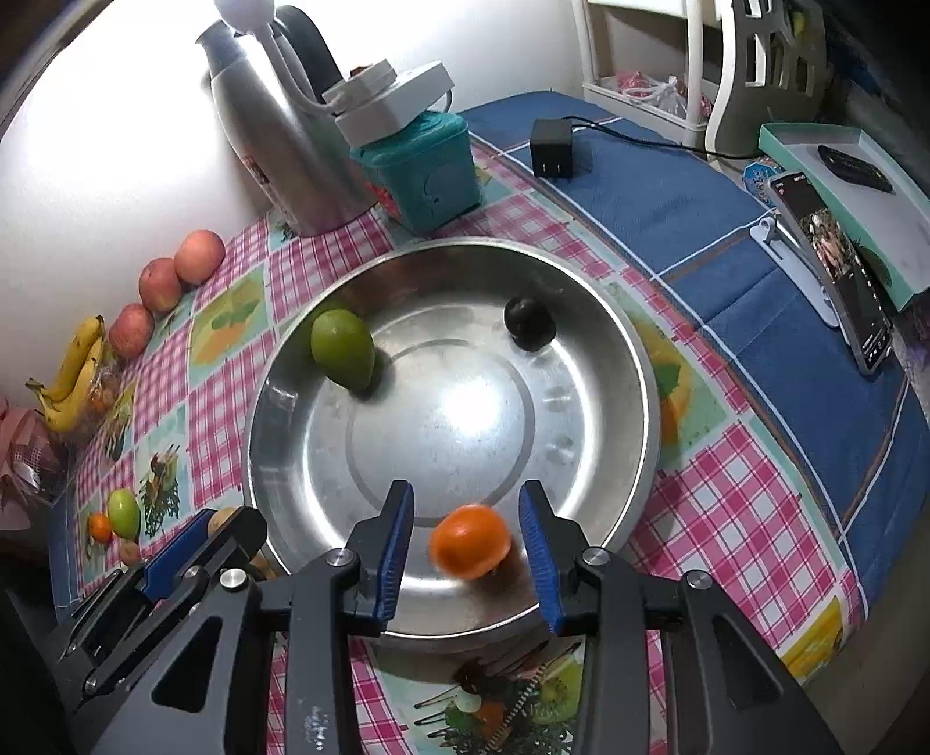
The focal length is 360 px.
[request] Measured lengthwise in real life, which is shorter, the green fruit at (340, 339) or the dark fruit at (530, 326)?
[reply] dark fruit
[request] Someone wants to drag the dark fruit at (530, 326) to the green fruit at (340, 339). Do they drag it right or left in the picture?
[reply] left
[request] In camera-relative terms, what left/right, up/down and forward/back movement carries the teal box at (421, 169) to the position of the dark fruit at (530, 326)? Report lengths in cm.
[reply] 6.9 to the right, 12.4 down and 1.7 back
